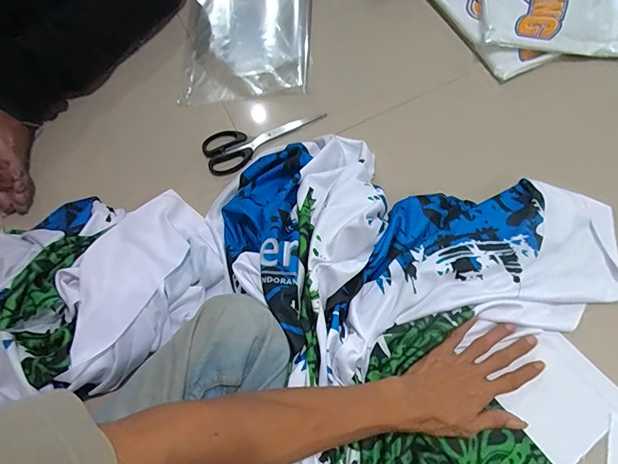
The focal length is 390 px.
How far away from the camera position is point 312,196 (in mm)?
555

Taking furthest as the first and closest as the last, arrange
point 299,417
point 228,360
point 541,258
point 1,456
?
point 541,258
point 228,360
point 299,417
point 1,456

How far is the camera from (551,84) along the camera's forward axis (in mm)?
658

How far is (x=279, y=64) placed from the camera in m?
0.741

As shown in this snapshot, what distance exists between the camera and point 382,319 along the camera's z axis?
46.9 centimetres

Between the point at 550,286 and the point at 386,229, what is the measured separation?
0.214m

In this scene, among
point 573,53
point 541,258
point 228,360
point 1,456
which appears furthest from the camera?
point 573,53

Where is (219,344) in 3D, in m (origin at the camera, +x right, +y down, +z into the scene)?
(-0.088, 0.110, 0.384)

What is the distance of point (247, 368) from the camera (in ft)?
1.261

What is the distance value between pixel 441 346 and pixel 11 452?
404 millimetres

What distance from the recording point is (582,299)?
481 millimetres

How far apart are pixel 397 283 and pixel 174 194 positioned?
13.97 inches

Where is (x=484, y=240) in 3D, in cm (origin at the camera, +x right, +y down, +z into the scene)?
(22.3, 1.1, 49.6)

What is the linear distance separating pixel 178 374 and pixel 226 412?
0.394ft

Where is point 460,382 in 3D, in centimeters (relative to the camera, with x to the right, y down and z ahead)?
(16.6, 16.4, 42.7)

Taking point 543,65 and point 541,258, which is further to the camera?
point 543,65

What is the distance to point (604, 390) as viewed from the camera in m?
0.441

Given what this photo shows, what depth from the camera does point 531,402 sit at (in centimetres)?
44.6

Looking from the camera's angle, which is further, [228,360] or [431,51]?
[431,51]

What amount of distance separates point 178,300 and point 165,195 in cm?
17.7

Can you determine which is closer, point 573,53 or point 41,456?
point 41,456

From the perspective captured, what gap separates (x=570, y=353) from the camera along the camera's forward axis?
0.459 meters

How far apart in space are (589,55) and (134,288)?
0.806 m
